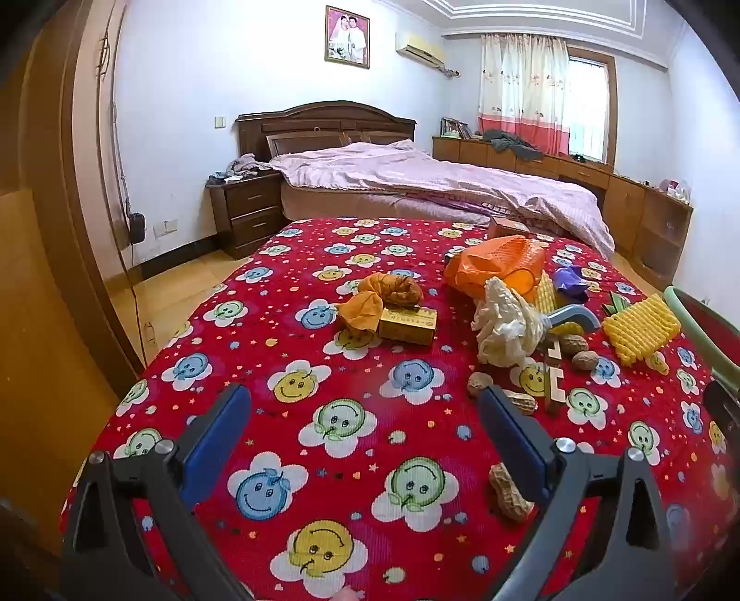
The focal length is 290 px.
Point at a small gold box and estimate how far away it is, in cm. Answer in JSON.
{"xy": [415, 326], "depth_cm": 19.7}
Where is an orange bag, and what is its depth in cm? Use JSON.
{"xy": [512, 259], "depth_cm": 21.5}
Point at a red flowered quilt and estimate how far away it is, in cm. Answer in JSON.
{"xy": [353, 478], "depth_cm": 11.9}
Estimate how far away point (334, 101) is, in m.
2.010
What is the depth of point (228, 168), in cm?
161.9
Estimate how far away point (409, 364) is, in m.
0.185
